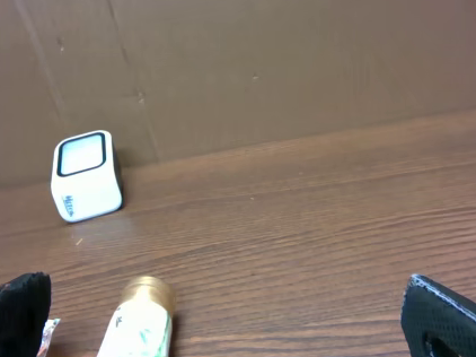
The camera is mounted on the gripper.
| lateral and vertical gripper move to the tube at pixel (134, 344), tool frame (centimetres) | 6.4 to the left, 15.8 down |
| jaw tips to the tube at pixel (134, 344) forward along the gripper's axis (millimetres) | 111 |
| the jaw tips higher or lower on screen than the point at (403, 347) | higher |
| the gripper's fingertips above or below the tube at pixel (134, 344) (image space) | above |
